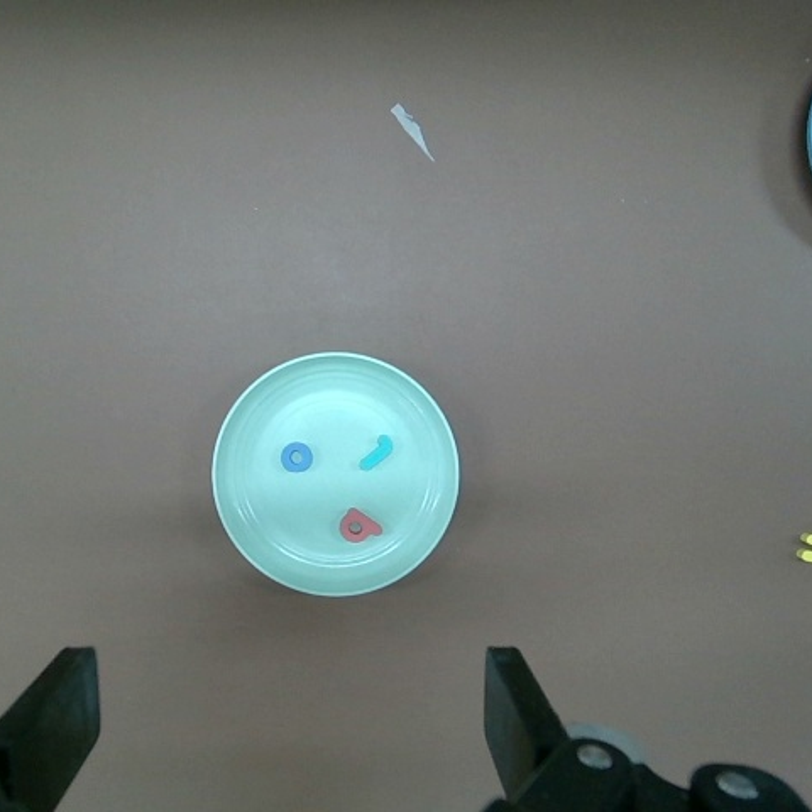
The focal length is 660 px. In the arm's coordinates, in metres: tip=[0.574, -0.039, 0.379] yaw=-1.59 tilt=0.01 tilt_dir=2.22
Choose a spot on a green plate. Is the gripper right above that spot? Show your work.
Green plate: pixel (335, 455)
Spot straight below the gripper: (327, 445)
Offset right in the image ≈ 0.007 m
Offset up in the image ≈ -0.009 m
Image right, in the arm's axes = (cos(yaw), sin(yaw)) = (cos(-1.59), sin(-1.59)) = (-0.019, -1.000)
Image up, in the arm's axes = (-sin(yaw), cos(yaw)) = (1.000, -0.019)
Move = offset right × image right + offset up × image up = 0.007 × (-0.019, -1.000) + (-0.009) × (1.000, -0.019) = (-0.009, -0.007) m
Goal = tip + move = (0.574, -0.039) + (-0.009, -0.007) = (0.565, -0.046) m
Length of the move = √((-0.009)² + (-0.007)²) = 0.011 m
Lined up (within 0.02 m)? 0.011 < 0.02, so yes
